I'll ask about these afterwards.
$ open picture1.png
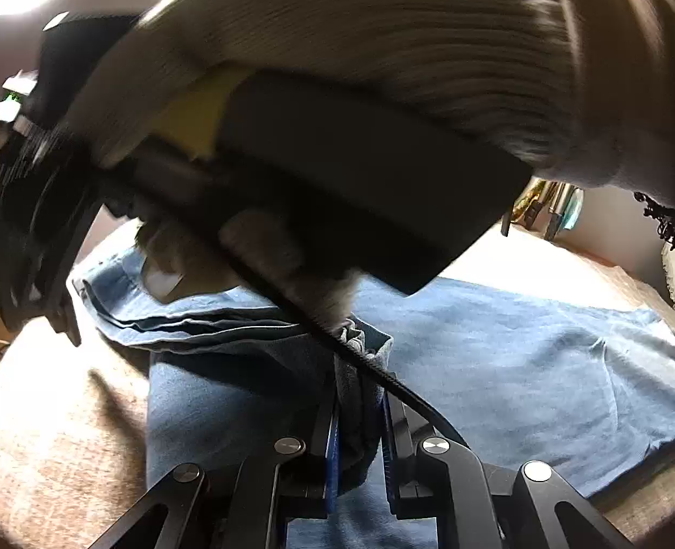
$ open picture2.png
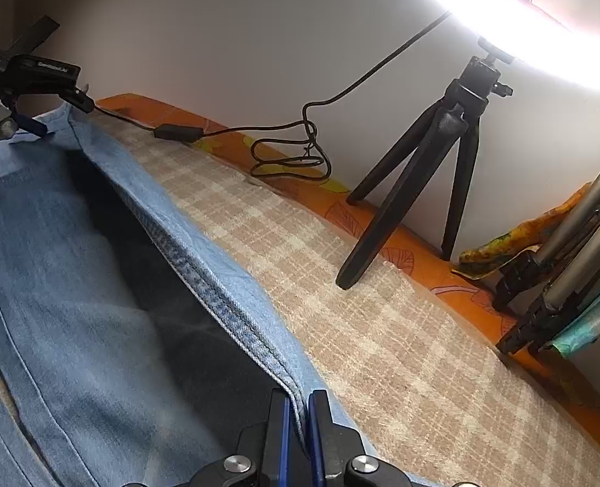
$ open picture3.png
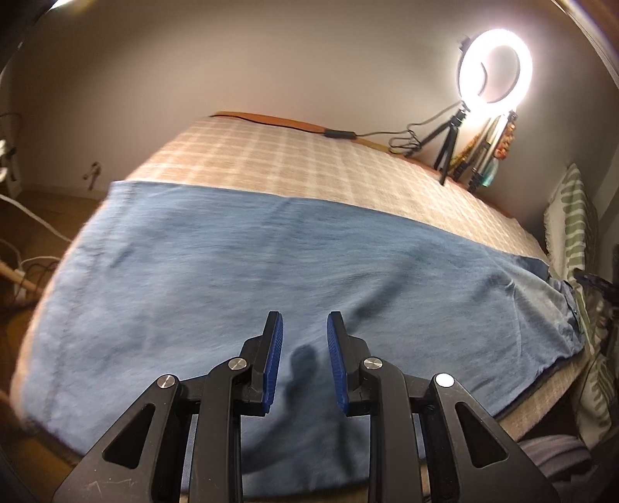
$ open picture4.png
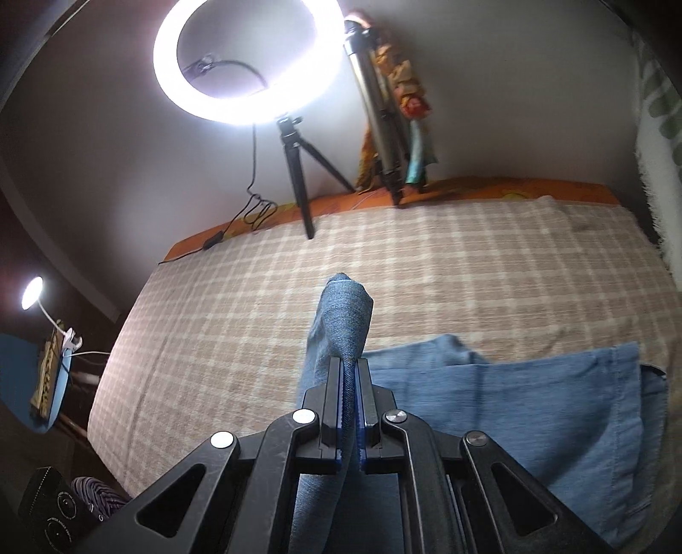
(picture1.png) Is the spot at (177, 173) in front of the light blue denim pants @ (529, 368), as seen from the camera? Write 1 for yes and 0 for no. 1
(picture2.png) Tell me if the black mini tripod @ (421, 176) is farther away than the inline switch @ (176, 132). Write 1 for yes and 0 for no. 0
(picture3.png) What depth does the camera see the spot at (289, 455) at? 9.0 cm
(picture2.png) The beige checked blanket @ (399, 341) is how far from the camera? 22.3 cm
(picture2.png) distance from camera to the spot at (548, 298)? 21.4 cm
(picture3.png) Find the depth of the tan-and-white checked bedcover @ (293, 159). 31.3 cm
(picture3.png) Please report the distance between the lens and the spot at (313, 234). 20.4 cm
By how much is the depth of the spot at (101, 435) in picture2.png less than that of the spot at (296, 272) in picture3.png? 6.7 cm
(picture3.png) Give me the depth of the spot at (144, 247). 14.9 cm
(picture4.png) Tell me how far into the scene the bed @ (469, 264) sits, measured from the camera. 30.5 cm
